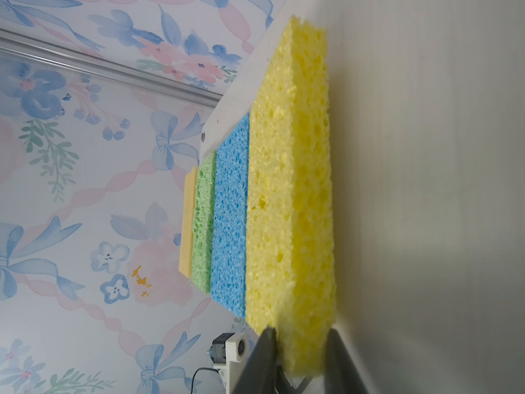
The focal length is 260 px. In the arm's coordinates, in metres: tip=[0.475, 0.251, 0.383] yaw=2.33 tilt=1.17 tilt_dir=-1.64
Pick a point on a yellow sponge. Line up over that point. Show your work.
Yellow sponge: at (291, 286)
Going straight down, the gripper lands at: (329, 337)
Offset right in the image ≈ 0.012 m, ignoring height (the point only appears left of the landing spot because of the viewpoint)
Offset up in the image ≈ 0.019 m
Image right, in the arm's axes = (cos(yaw), sin(yaw)) = (cos(2.33), sin(2.33)) = (-0.688, 0.725)
Image up, in the arm's axes = (-sin(yaw), cos(yaw)) = (-0.725, -0.688)
Move = offset right · image right + offset up · image up = 0.012 · (-0.688, 0.725) + 0.019 · (-0.725, -0.688) = (-0.022, -0.004) m
Goal = tip + move = (0.475, 0.251) + (-0.022, -0.004) = (0.453, 0.247) m
Length of the move = √((-0.022)² + (-0.004)²) = 0.022 m
Lined up before the move (within 0.02 m)? 0.022 ≥ 0.02, so no
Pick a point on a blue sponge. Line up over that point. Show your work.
Blue sponge: at (232, 153)
Going straight down, the gripper lands at: (329, 337)
Offset right in the image ≈ -0.086 m
Offset up in the image ≈ 0.102 m
Image right, in the arm's axes = (cos(yaw), sin(yaw)) = (cos(2.33), sin(2.33)) = (-0.688, 0.725)
Image up, in the arm's axes = (-sin(yaw), cos(yaw)) = (-0.725, -0.688)
Move = offset right · image right + offset up · image up = -0.086 · (-0.688, 0.725) + 0.102 · (-0.725, -0.688) = (-0.015, -0.133) m
Goal = tip + move = (0.475, 0.251) + (-0.015, -0.133) = (0.460, 0.118) m
Length of the move = √((-0.015)² + (-0.133)²) = 0.134 m
Lined up before the move (within 0.02 m)? 0.134 ≥ 0.02, so no
